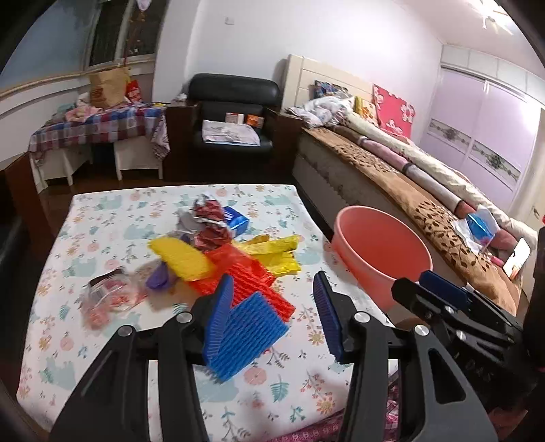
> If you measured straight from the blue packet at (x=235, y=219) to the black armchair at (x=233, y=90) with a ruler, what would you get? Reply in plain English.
About 159.9 centimeters, straight-line.
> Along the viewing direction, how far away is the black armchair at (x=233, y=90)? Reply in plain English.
It's about 145.9 centimeters away.
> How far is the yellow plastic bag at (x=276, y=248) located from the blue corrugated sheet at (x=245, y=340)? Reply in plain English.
Somewhere around 13.8 centimeters.
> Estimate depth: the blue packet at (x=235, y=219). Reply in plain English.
It's 32.6 centimeters away.
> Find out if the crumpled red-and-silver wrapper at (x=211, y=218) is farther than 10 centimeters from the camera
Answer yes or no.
yes
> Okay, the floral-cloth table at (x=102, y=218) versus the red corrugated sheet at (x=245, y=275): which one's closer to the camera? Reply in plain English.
The red corrugated sheet, by the look of it.
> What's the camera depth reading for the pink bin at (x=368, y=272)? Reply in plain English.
About 28.3 centimeters.
